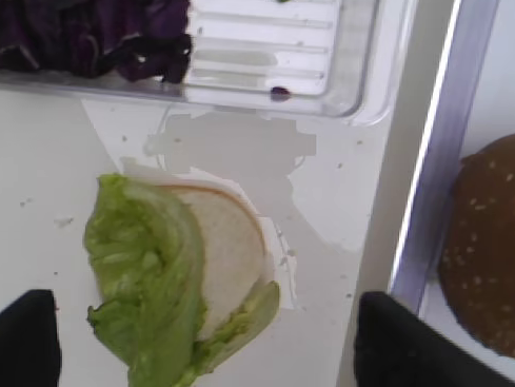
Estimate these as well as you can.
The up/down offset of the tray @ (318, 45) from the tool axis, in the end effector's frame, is 5 cm up.
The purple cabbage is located 17 cm from the end effector's fingertips.
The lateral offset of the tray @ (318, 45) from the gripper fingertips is 5 cm right.
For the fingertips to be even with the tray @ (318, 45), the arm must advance 15 cm.
